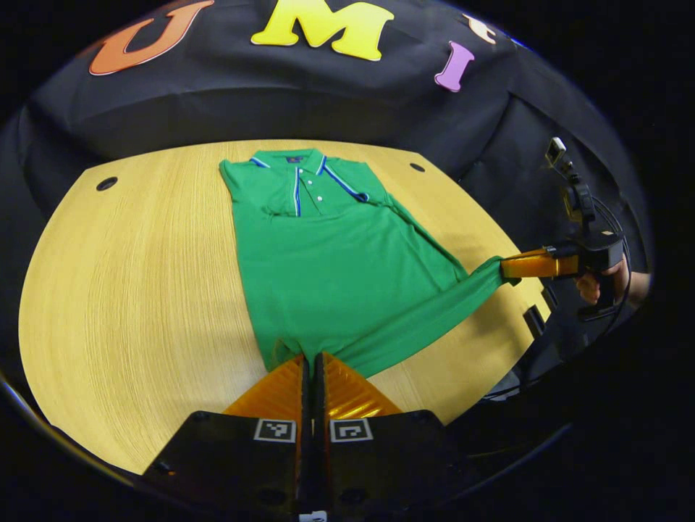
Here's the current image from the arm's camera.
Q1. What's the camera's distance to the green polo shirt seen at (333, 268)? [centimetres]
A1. Around 29 centimetres.

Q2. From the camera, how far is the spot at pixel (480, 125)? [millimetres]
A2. I'd estimate 667 millimetres.

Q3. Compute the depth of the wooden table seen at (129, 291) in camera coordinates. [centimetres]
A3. Roughly 18 centimetres from the viewpoint.

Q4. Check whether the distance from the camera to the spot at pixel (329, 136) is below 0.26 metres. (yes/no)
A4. no

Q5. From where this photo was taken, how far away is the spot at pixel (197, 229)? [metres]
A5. It's roughly 0.27 metres from the lens.

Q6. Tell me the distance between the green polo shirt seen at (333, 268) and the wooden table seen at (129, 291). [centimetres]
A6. That's roughly 26 centimetres.

